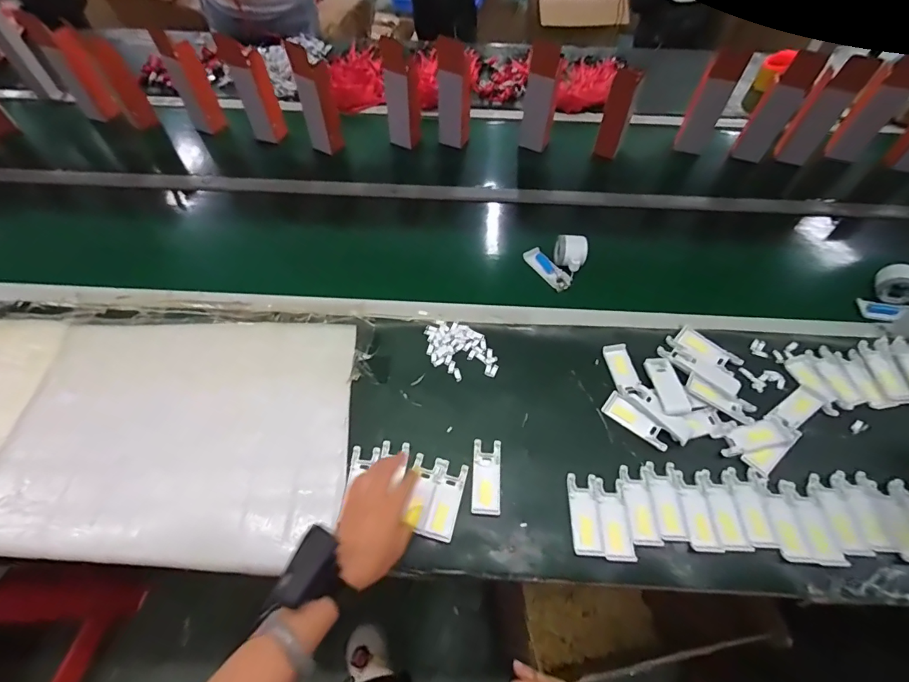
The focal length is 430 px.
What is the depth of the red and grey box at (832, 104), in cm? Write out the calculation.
Opposite edges: (861, 56), (781, 162)
Physical span ≈ 31.1 cm
Apparent span = √((861 − 781)² + (162 − 56)²) = 133 px
Depth = focal length × physical span ÷ apparent span = 430 × 31.1 ÷ 133 = 100.5 cm
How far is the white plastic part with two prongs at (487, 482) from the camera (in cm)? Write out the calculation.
Opposite edges: (495, 440), (493, 516)
Physical span ≈ 11.0 cm
Apparent span = √((495 − 493)² + (516 − 440)²) = 76 px
Depth = focal length × physical span ÷ apparent span = 430 × 11.0 ÷ 76 = 62.2 cm
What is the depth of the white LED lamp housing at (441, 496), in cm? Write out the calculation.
Opposite edges: (463, 465), (442, 542)
Physical span ≈ 11.2 cm
Apparent span = √((463 − 442)² + (542 − 465)²) = 80 px
Depth = focal length × physical span ÷ apparent span = 430 × 11.2 ÷ 80 = 60.2 cm
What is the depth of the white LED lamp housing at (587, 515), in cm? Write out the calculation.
Opposite edges: (573, 473), (585, 556)
Physical span ≈ 11.5 cm
Apparent span = √((585 − 573)² + (556 − 473)²) = 84 px
Depth = focal length × physical span ÷ apparent span = 430 × 11.5 ÷ 84 = 58.9 cm
